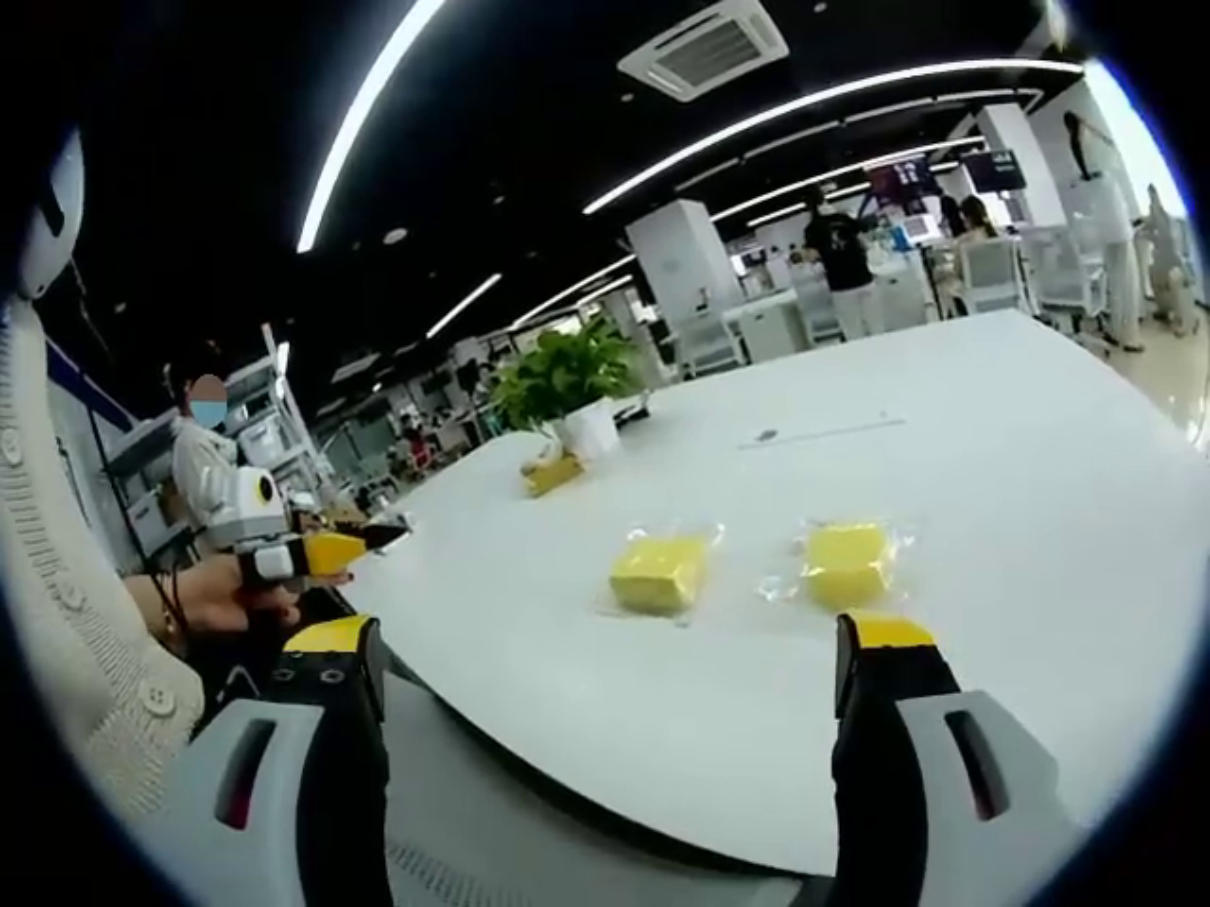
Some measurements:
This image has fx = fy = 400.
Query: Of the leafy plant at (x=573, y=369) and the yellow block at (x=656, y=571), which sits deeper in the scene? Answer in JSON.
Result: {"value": "leafy plant"}
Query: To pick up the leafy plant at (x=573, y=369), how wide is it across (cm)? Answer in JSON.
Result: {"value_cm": 19.6}
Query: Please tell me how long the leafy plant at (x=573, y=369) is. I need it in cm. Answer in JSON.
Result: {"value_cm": 35.3}
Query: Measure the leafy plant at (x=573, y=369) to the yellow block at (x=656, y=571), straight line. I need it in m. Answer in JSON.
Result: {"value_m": 0.616}
